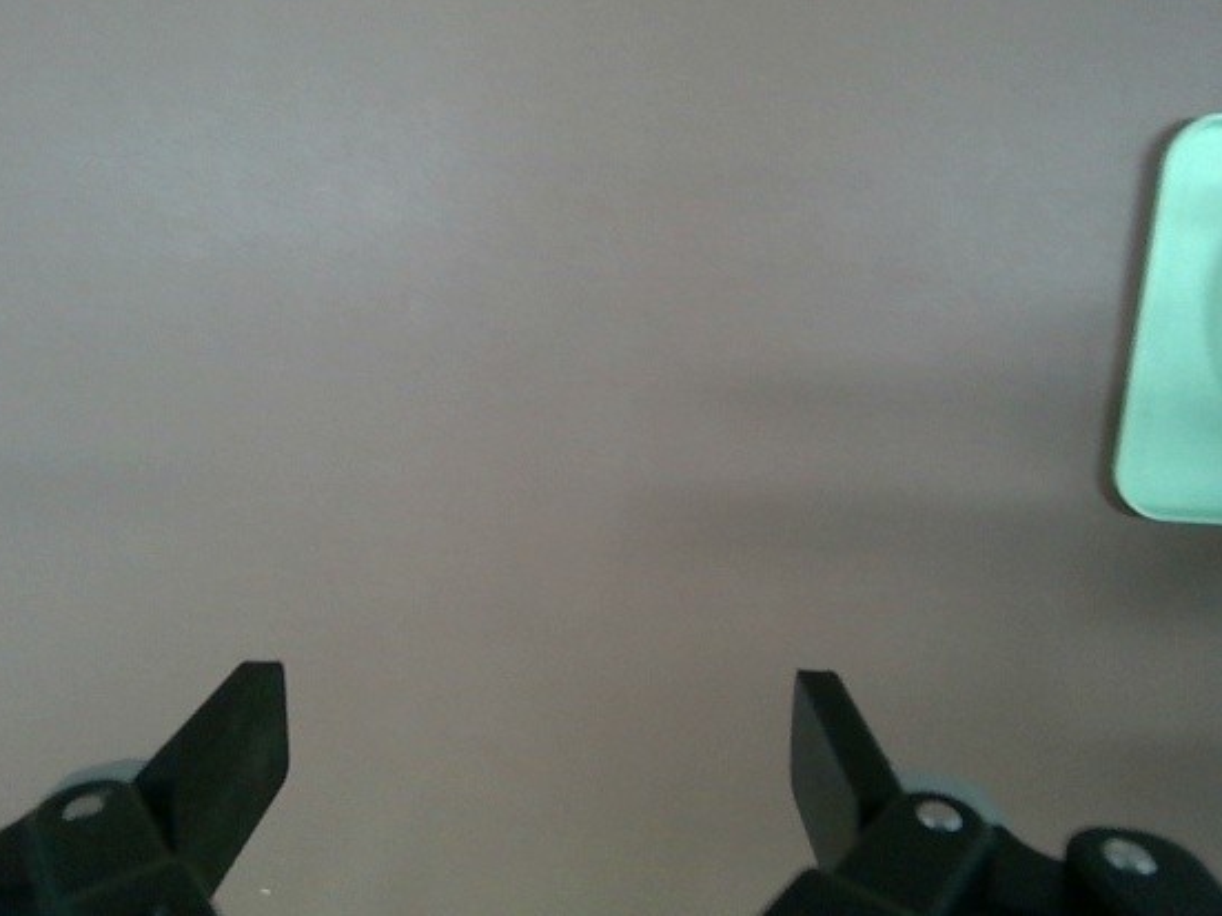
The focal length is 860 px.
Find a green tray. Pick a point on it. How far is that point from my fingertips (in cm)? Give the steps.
Where the fingertips would meet: pixel (540, 718), depth ≈ 16.4 cm
Green tray: pixel (1205, 451), depth ≈ 57.5 cm
Forward = object depth − fingertip depth = 57.5 − 16.4 = 41.1 cm
Right of the fingertips ≈ 42.3 cm
Down from the fingertips ≈ -2.3 cm
Straight-line distance = √(forward² + right² + down²) = √(41.1² + 42.3² + (-2.3)²) = 59.0 cm
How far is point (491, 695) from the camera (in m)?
0.589
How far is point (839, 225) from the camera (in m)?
0.553
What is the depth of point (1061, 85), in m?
0.545
